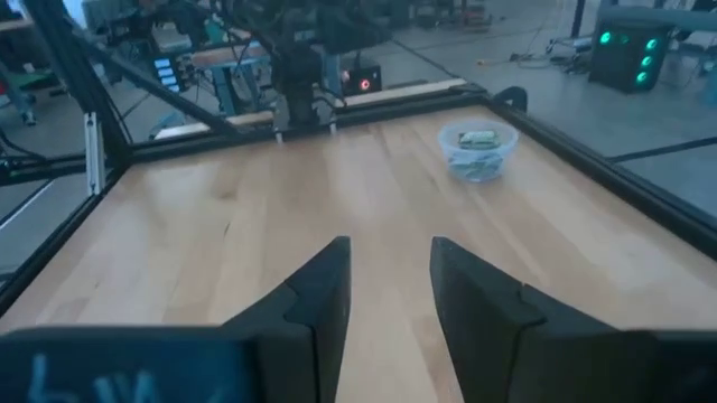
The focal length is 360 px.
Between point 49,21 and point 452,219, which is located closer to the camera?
point 452,219

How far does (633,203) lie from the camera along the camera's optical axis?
41.6 cm

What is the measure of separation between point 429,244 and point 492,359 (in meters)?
0.332

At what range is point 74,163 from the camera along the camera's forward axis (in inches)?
29.33

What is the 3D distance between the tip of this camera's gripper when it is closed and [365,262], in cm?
28.2

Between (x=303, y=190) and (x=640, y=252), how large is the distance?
1.328ft

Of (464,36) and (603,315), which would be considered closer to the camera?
(603,315)

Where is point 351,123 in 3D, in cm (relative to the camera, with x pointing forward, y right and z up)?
(72.6, -1.4, 14.9)

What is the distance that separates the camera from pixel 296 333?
0.058 m

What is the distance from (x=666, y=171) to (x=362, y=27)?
6.716ft

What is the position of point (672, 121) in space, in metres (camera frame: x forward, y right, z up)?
(2.288, 1.992, 0.489)

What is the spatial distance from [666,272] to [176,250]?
1.698ft

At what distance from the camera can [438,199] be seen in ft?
1.551

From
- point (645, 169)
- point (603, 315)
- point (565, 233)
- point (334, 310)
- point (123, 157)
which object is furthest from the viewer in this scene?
point (645, 169)

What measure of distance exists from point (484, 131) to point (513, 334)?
0.470 m

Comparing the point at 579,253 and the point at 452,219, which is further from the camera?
the point at 452,219

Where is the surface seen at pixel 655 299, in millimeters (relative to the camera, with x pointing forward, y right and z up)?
(307, 253, -86)

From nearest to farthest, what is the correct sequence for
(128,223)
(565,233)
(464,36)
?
(565,233)
(128,223)
(464,36)

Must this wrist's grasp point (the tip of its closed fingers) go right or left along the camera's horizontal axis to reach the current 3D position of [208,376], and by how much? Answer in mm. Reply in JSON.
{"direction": "left", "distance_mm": 25}

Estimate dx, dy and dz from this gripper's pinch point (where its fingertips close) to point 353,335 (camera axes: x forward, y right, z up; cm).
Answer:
(20.2, -1.5, -9.8)

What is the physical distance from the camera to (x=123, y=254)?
1.476 ft

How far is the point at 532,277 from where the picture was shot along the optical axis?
13.54 inches

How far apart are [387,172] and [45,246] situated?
47.3cm

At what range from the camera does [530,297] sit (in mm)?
70

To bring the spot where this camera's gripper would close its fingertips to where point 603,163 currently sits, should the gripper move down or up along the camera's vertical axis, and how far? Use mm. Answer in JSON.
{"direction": "up", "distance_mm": 64}

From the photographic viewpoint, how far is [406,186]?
509mm

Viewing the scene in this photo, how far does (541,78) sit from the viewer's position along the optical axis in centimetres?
325.2
